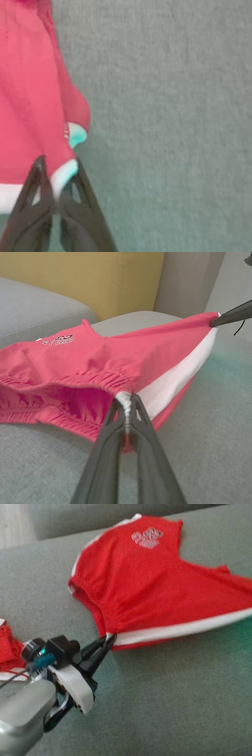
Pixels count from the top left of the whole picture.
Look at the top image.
depth of point (145,214)
Reply in plain English. -> Roughly 17.1 centimetres from the viewpoint.
depth of point (214,76)
Reply in plain English. -> Roughly 20.9 centimetres from the viewpoint.
depth of point (152,32)
Reply in plain English. -> Roughly 21.1 centimetres from the viewpoint.
depth of point (200,174)
Reply in plain English. -> Roughly 18.6 centimetres from the viewpoint.
